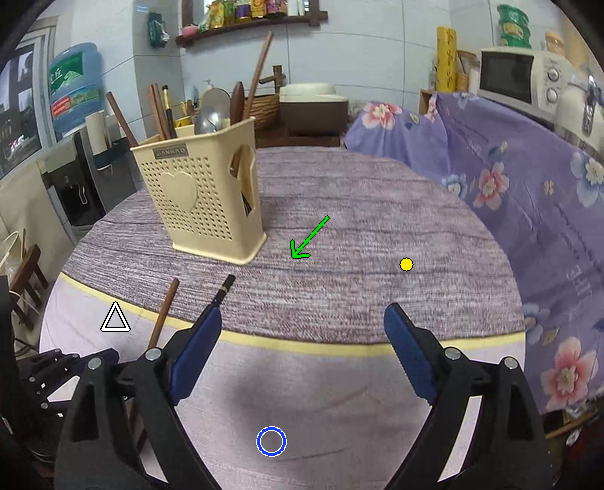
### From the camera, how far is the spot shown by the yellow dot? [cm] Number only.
24.9

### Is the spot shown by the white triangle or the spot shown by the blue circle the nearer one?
spot shown by the blue circle

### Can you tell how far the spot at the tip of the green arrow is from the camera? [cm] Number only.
27.5

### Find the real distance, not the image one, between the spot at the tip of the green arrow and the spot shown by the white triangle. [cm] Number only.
24.0

